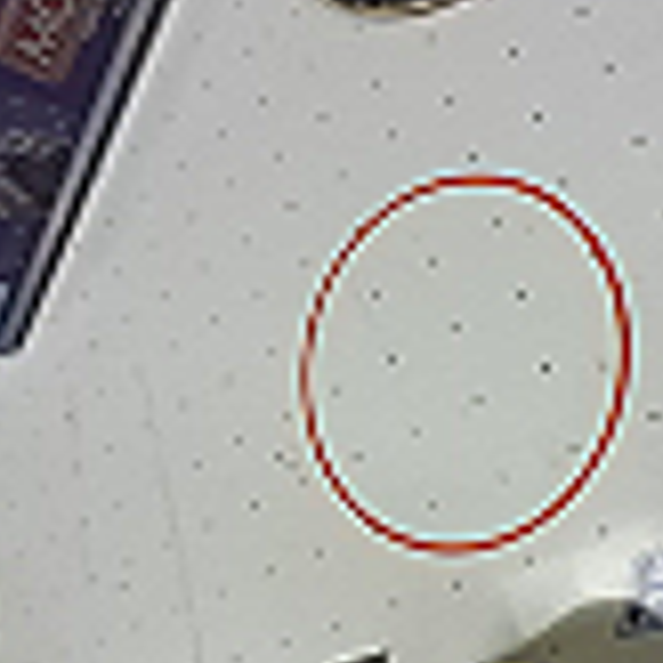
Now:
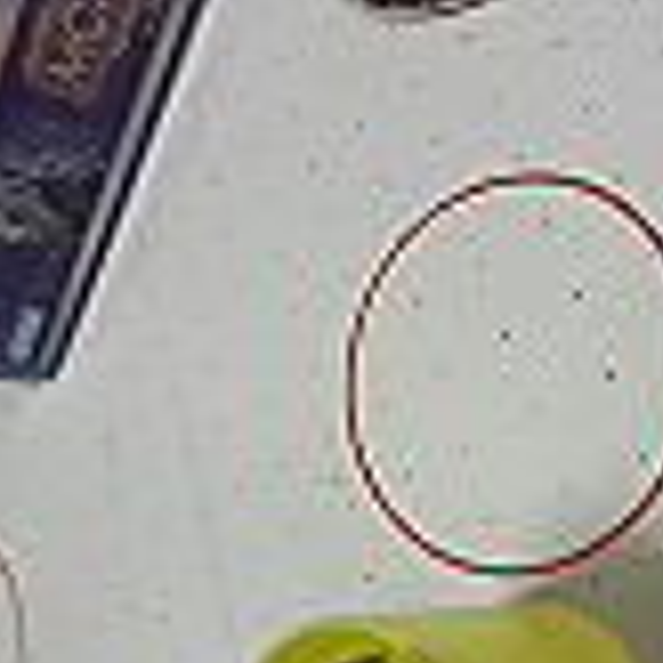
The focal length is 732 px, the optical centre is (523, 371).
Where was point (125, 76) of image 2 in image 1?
[93, 58]
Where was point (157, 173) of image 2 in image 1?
[124, 155]
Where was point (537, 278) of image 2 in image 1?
[485, 275]
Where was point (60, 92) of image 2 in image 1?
[27, 68]
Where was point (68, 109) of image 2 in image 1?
[34, 84]
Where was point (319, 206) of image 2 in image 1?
[282, 196]
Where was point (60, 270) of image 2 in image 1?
[27, 245]
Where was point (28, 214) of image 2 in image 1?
out of view
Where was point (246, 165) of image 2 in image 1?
[213, 151]
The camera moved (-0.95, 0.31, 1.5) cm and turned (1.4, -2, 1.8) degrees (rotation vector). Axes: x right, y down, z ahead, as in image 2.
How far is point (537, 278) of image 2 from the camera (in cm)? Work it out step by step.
In image 1: (485, 275)
Lens distortion: small
With the camera's turn undone = (485, 275) rotated by (-1.4, 2, -1.8) degrees = (508, 294)
Disparity in x = 508 - 537 = -29 px
Pixels from centre = 508 - 523 = -15 px
Depth = (focal length * move right - pixels from centre * move ahead) / disparity = (732 * (-0.95) - (-15) * 1.5) / (-29) = (-695.4 - (-22.5)) / (-29) = -672.9 / (-29) = 23.2 cm
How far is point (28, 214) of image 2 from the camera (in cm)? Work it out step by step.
In image 1: out of view, so can't triangulate
Estimated depth: about 32.6 cm
